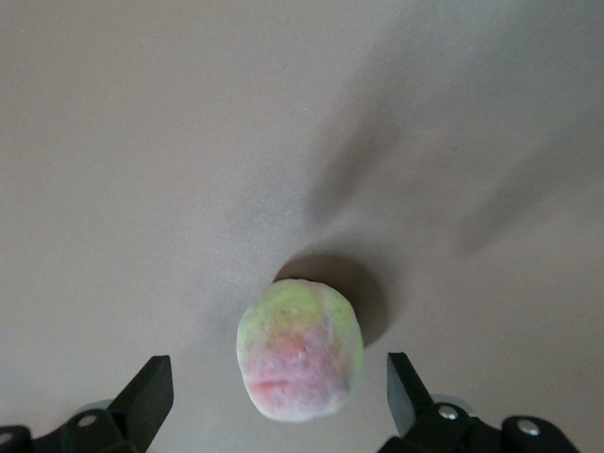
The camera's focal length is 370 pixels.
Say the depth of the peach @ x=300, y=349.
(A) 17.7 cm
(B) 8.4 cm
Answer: A
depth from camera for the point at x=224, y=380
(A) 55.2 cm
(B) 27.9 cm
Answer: B
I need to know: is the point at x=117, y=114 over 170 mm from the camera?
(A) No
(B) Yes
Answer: B
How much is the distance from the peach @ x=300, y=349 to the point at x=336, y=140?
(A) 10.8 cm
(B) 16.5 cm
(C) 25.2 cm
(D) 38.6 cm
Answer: A
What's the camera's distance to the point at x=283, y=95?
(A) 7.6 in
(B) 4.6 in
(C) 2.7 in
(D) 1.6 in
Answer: A
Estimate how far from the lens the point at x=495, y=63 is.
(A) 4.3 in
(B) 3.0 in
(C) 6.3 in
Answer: C
